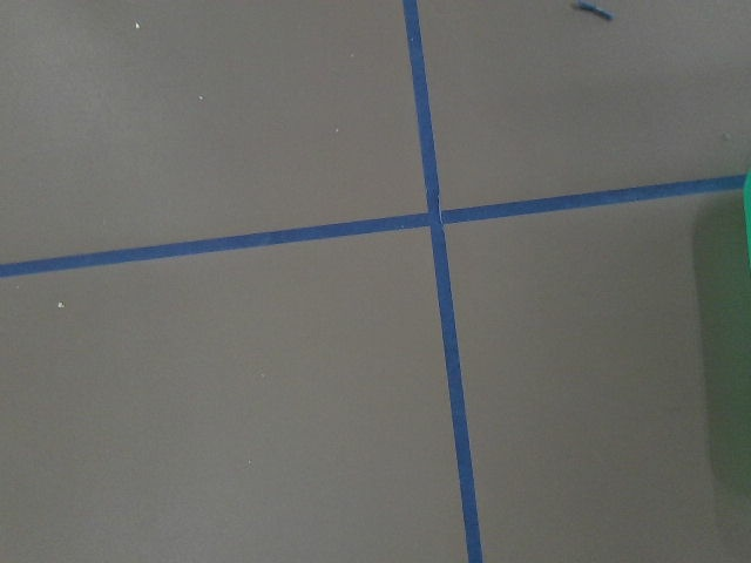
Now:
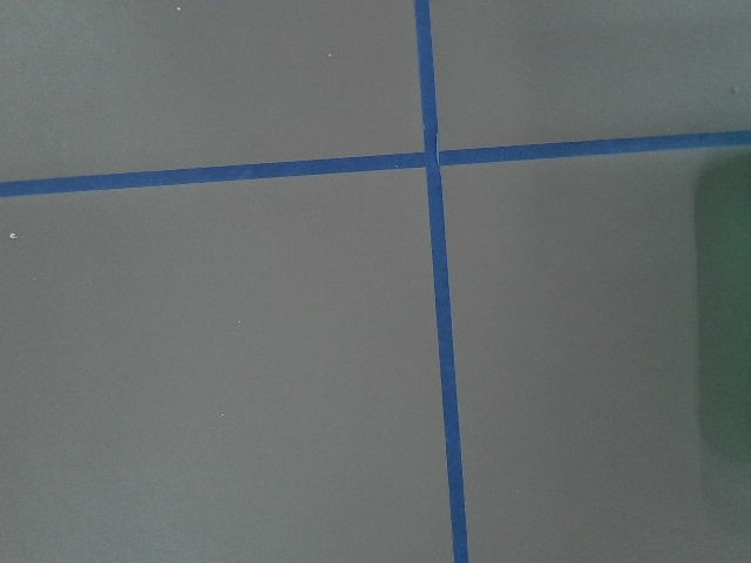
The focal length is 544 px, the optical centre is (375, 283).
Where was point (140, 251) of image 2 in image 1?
[172, 315]
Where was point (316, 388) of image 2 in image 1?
[336, 437]
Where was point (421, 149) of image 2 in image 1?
[425, 210]
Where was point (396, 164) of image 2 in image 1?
[401, 225]
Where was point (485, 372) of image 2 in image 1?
[496, 417]
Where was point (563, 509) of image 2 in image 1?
[580, 550]
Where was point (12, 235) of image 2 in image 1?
[60, 304]
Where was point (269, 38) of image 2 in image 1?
[281, 117]
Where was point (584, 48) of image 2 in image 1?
[575, 107]
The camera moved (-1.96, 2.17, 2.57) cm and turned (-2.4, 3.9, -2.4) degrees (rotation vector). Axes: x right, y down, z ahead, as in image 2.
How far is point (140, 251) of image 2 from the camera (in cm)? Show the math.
Same point in image 1: (172, 315)
Lens distortion: small
With the camera's turn undone = (172, 315) rotated by (2.4, -3.9, 2.4) degrees = (128, 283)
Disparity in y = 283 − 251 = 32 px
Pixels from centre = 283 − 283 = 0 px
Depth = (focal length × move down − pixels from centre × move ahead) ÷ disparity = (544 × 2.17 − 0 × 2.57) ÷ 32 = (1180.48 − 0) ÷ 32 = 1180.48 ÷ 32 = 36.9 cm
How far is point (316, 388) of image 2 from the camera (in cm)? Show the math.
Same point in image 1: (336, 437)
Lens distortion: small
With the camera's turn undone = (336, 437) rotated by (2.4, -3.9, 2.4) degrees = (293, 411)
Disparity in x = 293 − 316 = -23 px
Pixels from centre = 293 − 375 = -82 px
Depth = (focal length × move right − pixels from centre × move ahead) ÷ disparity = (544 × (-1.96) − (-82) × 2.57) ÷ (-23) = (-1066.24 − (-210.74)) ÷ (-23) = -855.5 ÷ (-23) = 37.2 cm
